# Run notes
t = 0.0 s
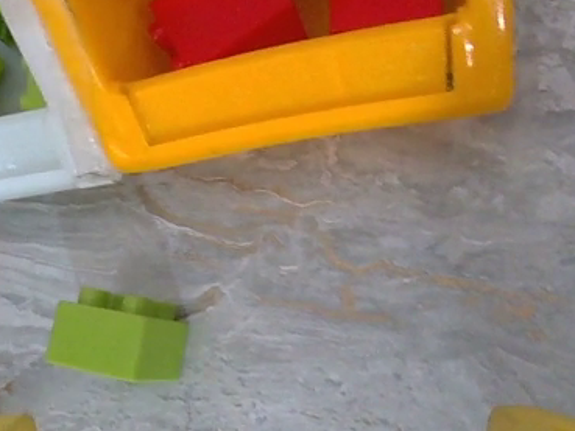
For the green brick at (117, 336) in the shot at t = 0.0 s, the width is 1 inch.
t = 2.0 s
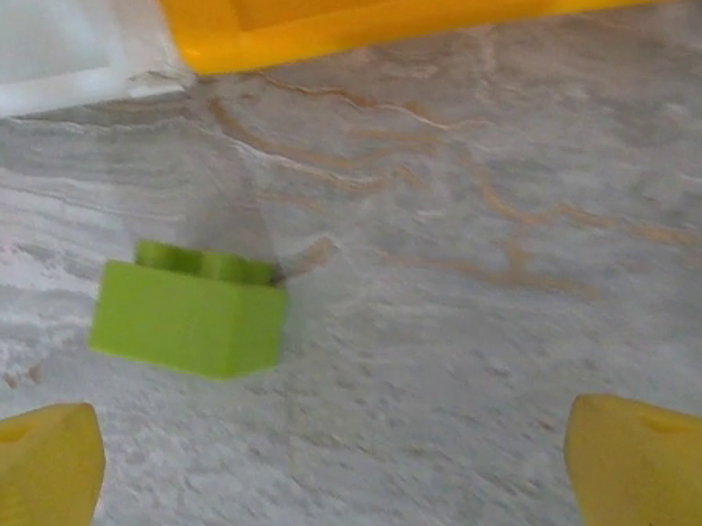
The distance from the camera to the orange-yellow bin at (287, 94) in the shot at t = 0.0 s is 7 inches.
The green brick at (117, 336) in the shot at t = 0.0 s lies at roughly 7 inches from the camera.
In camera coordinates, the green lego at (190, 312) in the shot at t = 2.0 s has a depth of 5 inches.
